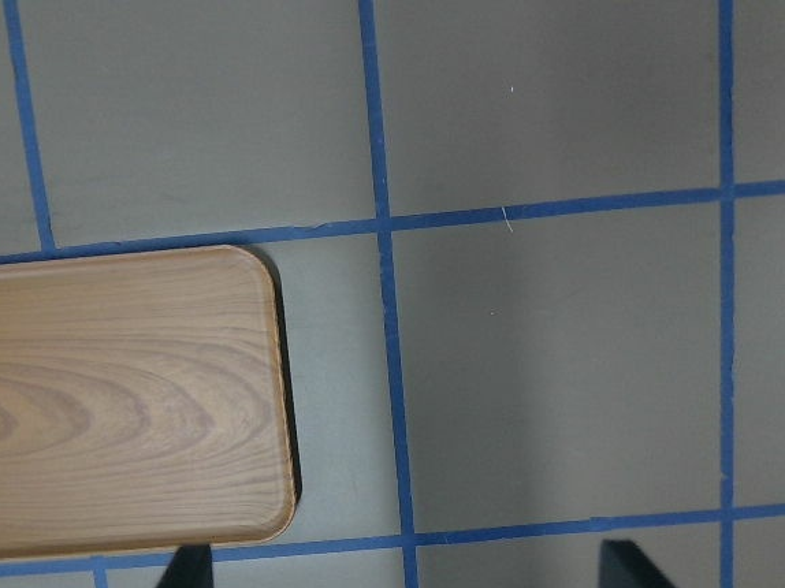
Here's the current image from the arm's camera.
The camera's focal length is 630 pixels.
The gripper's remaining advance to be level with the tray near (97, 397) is 31 centimeters.
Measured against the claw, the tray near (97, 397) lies left.
